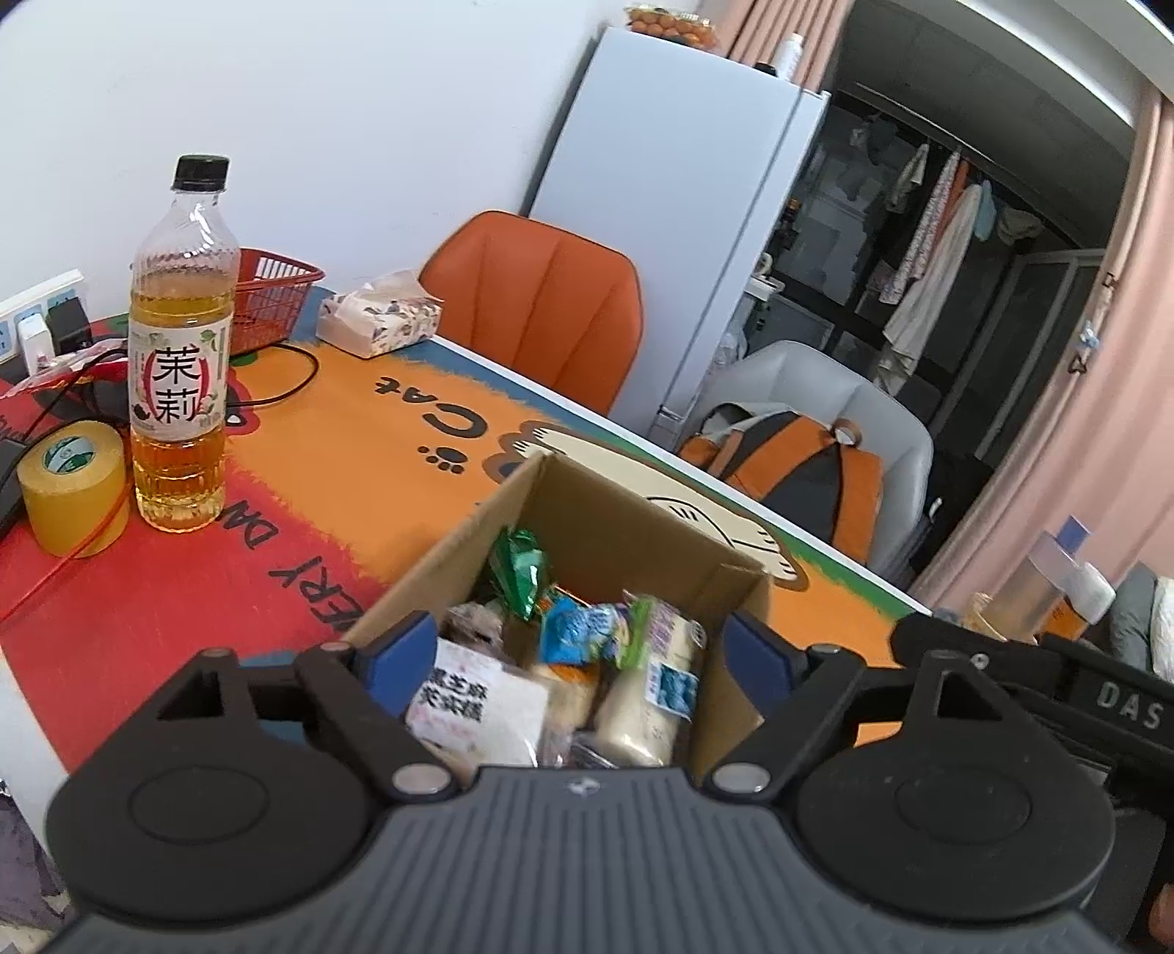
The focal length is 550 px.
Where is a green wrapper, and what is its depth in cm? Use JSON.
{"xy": [515, 558], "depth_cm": 29.5}
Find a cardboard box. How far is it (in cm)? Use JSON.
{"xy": [609, 541], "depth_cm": 32.9}
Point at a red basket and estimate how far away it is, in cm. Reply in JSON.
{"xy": [275, 282], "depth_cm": 45.1}
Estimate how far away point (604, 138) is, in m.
1.046
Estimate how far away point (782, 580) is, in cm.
51.4
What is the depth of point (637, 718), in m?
0.233
